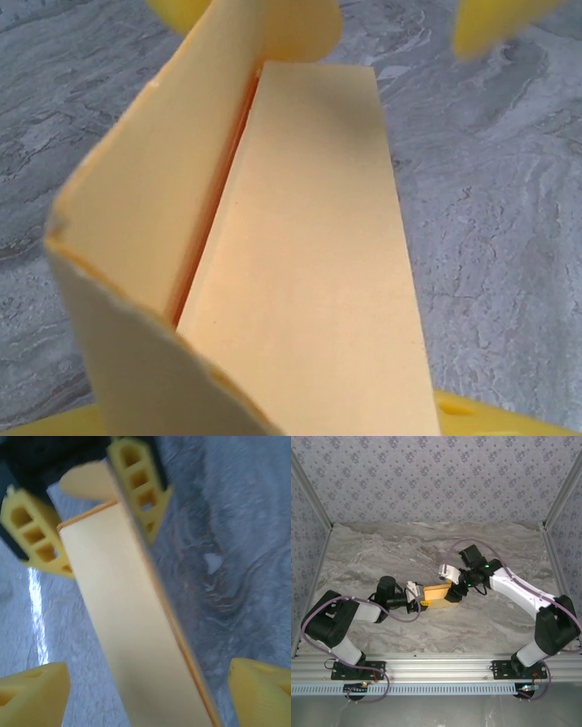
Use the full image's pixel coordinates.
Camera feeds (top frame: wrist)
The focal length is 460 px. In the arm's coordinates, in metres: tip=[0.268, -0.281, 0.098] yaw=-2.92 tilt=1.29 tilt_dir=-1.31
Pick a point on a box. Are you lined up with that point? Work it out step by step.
Box: at (305, 262)
Where the gripper would land, going straight down: (287, 411)
Error right in the image ~ 0.007 m
Error up in the image ~ 0.010 m
Image right, in the arm's axes = (cos(yaw), sin(yaw)) = (cos(-2.92), sin(-2.92)) = (-0.976, -0.220)
Image up, in the arm's axes = (-sin(yaw), cos(yaw)) = (0.220, -0.976)
Move = error right * image right + error up * image up = 0.007 * (-0.976, -0.220) + 0.010 * (0.220, -0.976) = (-0.005, -0.011) m
Goal = tip + move = (0.268, -0.281) + (-0.005, -0.011) = (0.263, -0.292) m
Distance to move = sqrt((-0.005)**2 + (-0.011)**2) = 0.012 m
Lined up (within 0.02 m)? 0.012 < 0.02, so yes
